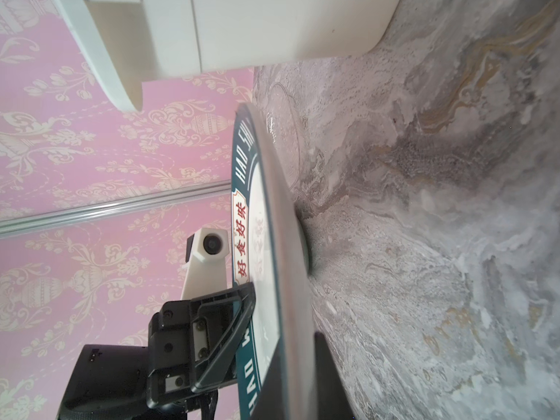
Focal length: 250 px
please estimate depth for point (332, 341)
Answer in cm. The depth is 40.5 cm.
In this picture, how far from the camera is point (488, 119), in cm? 11.8 cm from the camera.
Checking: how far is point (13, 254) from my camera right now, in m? Estimated at 0.828 m.
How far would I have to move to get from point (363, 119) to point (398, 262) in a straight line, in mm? Best guess: 123 mm.
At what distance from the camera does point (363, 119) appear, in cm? Close to 21.5 cm.
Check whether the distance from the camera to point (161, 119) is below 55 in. Yes.
